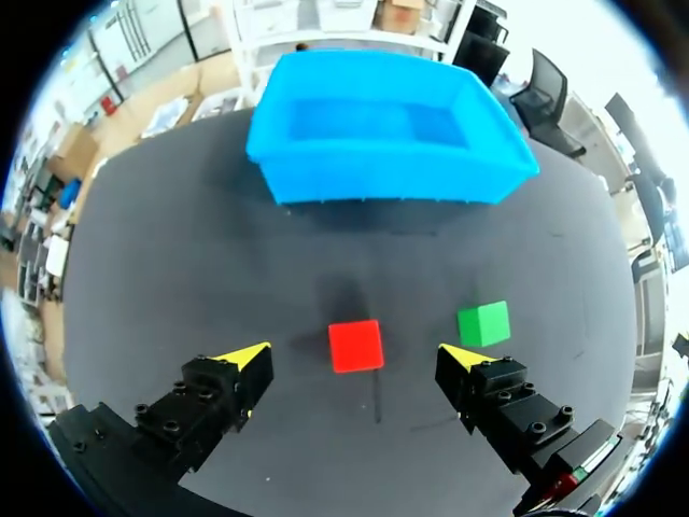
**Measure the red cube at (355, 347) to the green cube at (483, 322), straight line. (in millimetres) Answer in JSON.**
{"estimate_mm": 93}

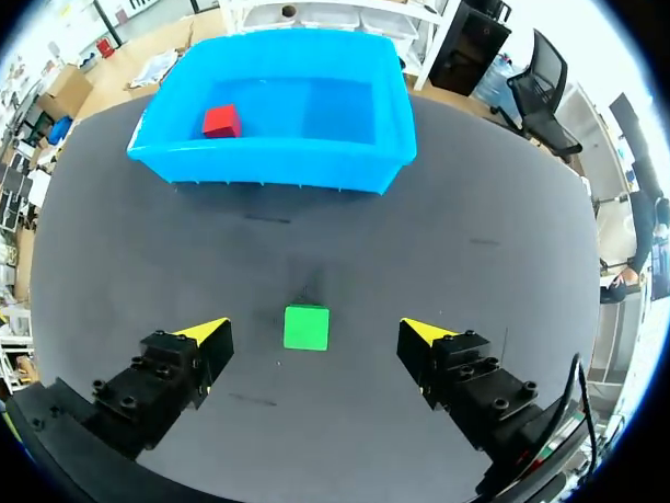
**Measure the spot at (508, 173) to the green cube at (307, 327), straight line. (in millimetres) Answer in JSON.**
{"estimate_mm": 284}

